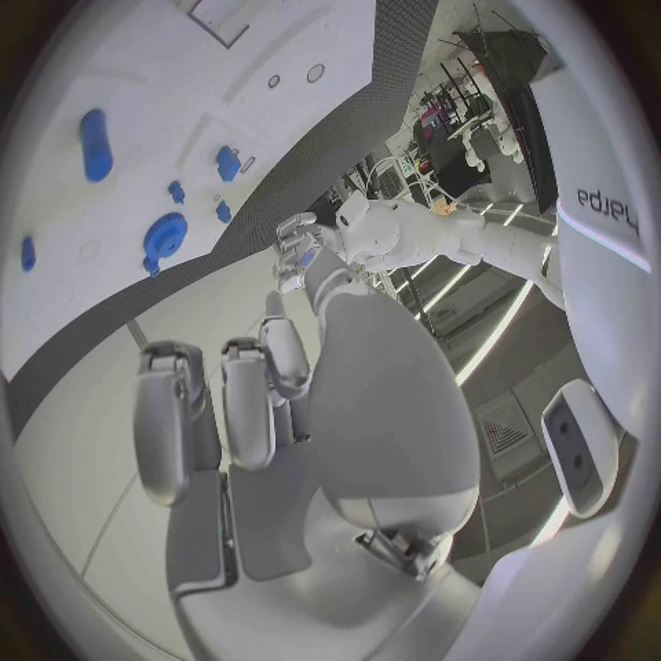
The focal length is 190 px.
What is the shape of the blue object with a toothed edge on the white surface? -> It is round and disc-like, with teeth around its rim.
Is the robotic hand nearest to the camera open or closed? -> Partly open.
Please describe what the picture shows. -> A fisheye view shows a grey and white robotic hand in the foreground, a second robotic hand and arm beyond it, several blue parts on a white surface, and an indoor workspace in the background.
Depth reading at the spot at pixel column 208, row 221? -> 9.7 inches
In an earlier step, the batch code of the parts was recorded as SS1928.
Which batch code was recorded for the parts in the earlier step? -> SS1928.
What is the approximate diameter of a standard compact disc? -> A standard compact disc is approximately 12 centimetres in diameter.
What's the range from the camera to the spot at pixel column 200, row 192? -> 7.0 inches
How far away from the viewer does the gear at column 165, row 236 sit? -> 6.6 inches
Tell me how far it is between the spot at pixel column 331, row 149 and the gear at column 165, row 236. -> 13.7 inches
